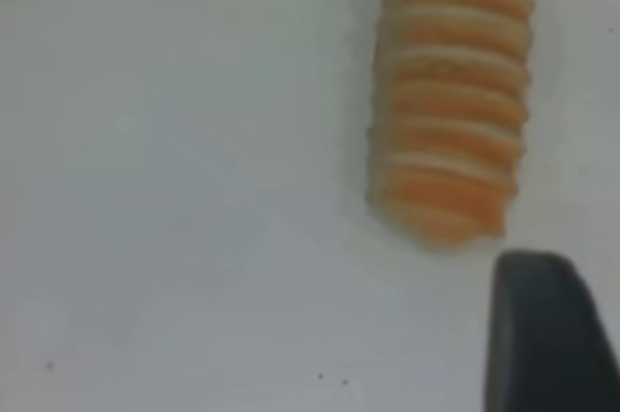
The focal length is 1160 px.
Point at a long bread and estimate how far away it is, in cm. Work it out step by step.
Location: (449, 71)
Endpoints: (372, 73), (530, 81)
Span in the image = √((530 − 372)² + (81 − 73)²) = 158 px
Physical span ≈ 6.5 cm
Distance = focal length × physical span / span in the image = 1160 × 6.5 / 158 = 47.7 cm
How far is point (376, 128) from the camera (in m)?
0.47
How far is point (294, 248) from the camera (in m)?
0.48
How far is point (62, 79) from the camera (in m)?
0.52
